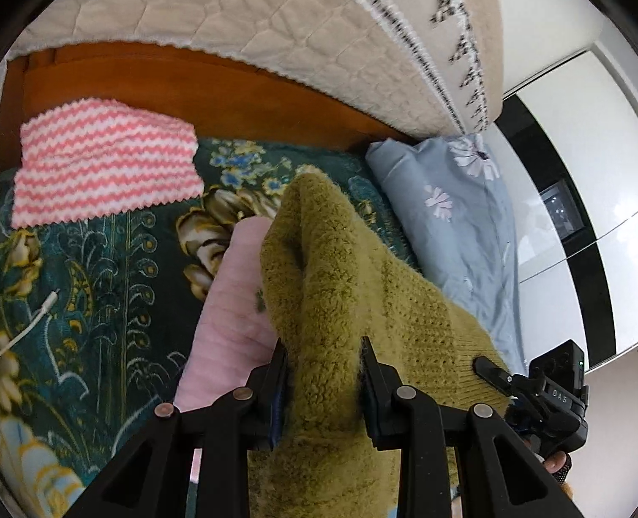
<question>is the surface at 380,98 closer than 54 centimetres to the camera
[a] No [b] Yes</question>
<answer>b</answer>
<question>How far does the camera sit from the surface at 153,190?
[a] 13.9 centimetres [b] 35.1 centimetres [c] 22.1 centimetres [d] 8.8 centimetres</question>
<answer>c</answer>
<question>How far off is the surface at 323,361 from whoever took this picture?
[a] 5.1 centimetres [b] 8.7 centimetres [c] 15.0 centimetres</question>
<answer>b</answer>
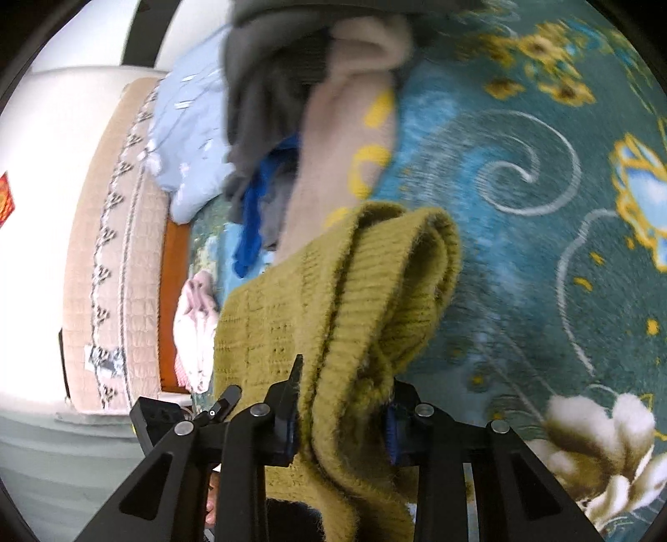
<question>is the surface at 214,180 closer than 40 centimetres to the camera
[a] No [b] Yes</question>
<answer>a</answer>
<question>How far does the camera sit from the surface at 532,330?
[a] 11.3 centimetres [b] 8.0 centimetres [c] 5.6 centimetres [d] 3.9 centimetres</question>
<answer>a</answer>
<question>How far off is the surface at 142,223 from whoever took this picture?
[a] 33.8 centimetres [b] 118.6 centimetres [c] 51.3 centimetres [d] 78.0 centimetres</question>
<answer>d</answer>
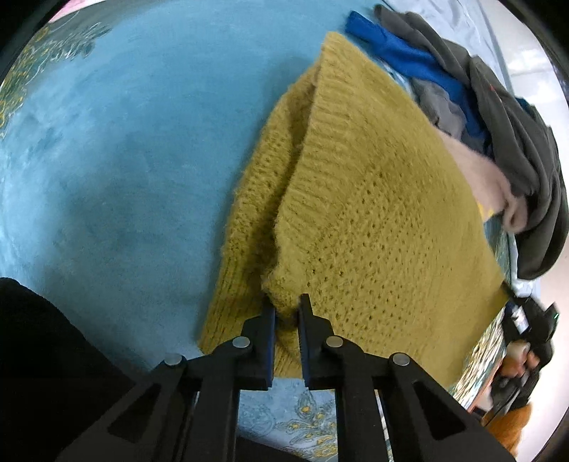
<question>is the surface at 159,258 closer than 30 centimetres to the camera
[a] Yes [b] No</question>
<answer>a</answer>
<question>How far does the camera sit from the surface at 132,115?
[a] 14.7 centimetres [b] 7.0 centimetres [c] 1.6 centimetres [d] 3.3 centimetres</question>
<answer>a</answer>
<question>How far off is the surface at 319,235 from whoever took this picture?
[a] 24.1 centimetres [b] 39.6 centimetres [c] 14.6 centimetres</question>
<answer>c</answer>
